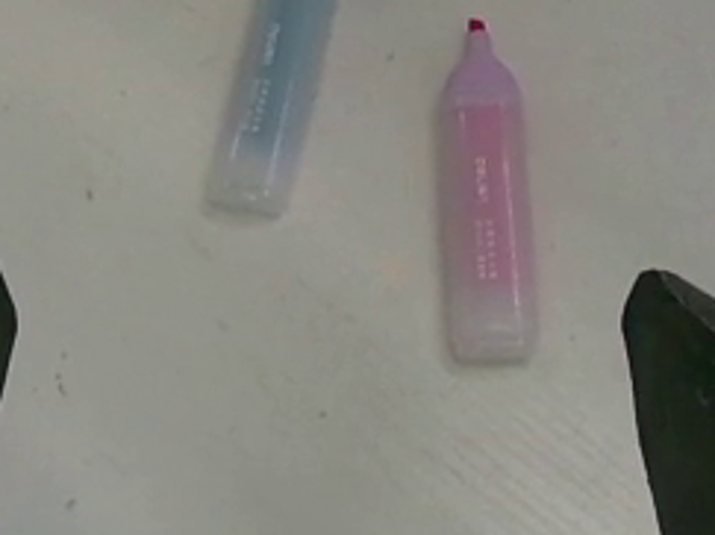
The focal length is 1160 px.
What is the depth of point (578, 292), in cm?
32.4
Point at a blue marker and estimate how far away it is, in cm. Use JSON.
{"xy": [269, 72], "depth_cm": 34.2}
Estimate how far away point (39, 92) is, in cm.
35.8
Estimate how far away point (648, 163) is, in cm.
33.7
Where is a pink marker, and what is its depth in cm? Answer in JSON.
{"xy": [489, 198], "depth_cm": 32.4}
